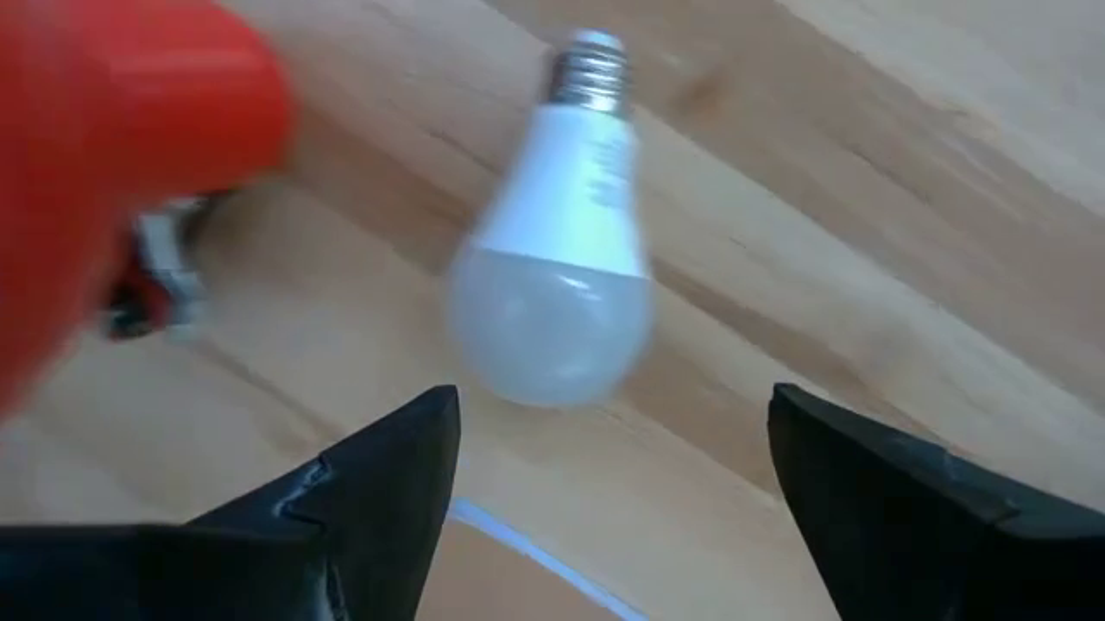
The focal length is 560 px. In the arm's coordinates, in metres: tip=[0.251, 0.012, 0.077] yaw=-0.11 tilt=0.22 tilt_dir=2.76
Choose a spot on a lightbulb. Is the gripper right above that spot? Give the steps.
Lightbulb: pixel (556, 268)
Where the gripper would land: (639, 330)
Error right in the image ≈ -0.021 m
Error up in the image ≈ 0.018 m
Image right, in the arm's axes = (cos(yaw), sin(yaw)) = (cos(-0.11), sin(-0.11)) = (0.994, -0.110)
Image up, in the arm's axes = (-sin(yaw), cos(yaw)) = (0.110, 0.994)
Move = error right × image right + error up × image up = -0.021 × (0.994, -0.110) + 0.018 × (0.110, 0.994) = (-0.019, 0.020) m
New position = tip + move = (0.251, 0.012) + (-0.019, 0.020) = (0.232, 0.032) m
Length of the move = √((-0.019)² + 0.020²) = 0.028 m
Lined up (within 0.02 m)? 0.028 ≥ 0.02, so no
